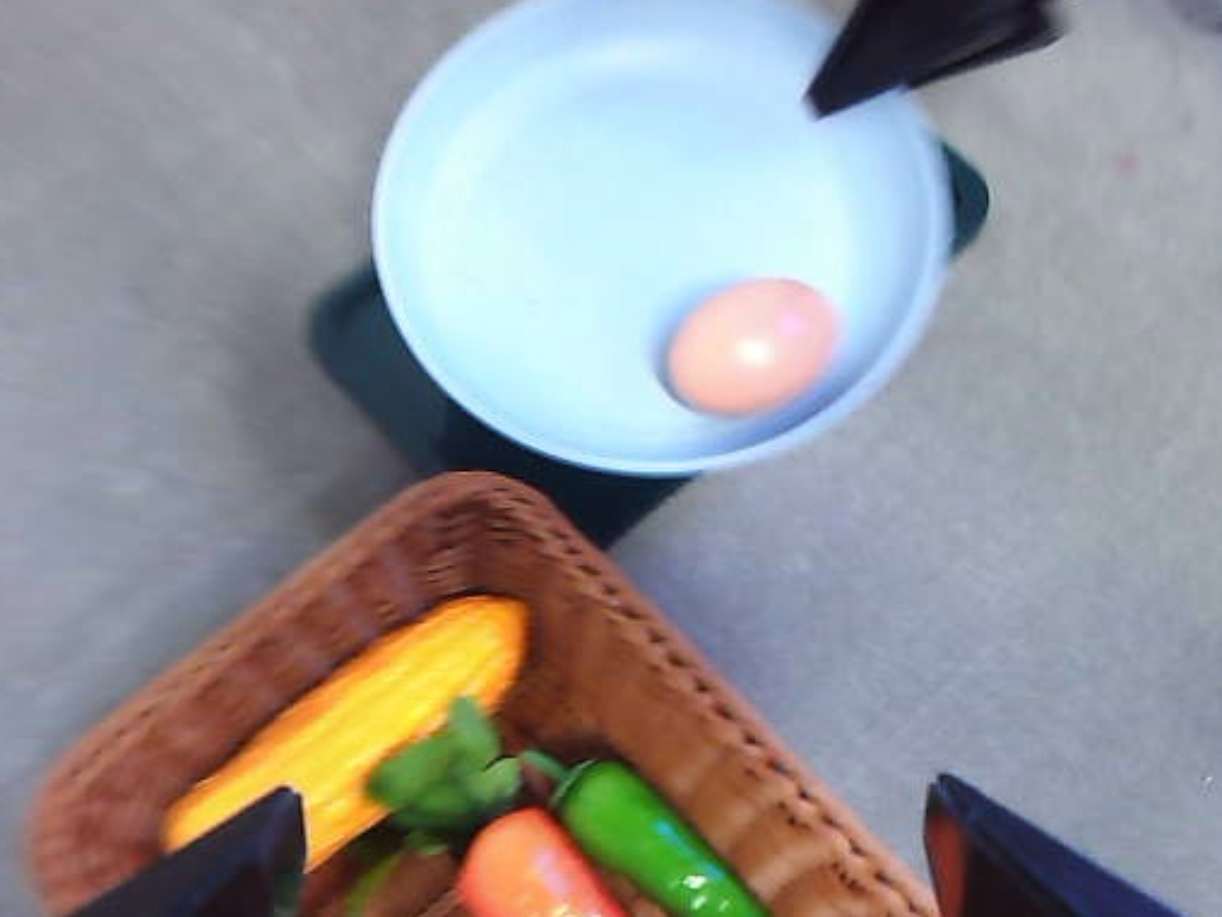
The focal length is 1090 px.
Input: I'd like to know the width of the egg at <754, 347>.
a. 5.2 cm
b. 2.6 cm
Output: a
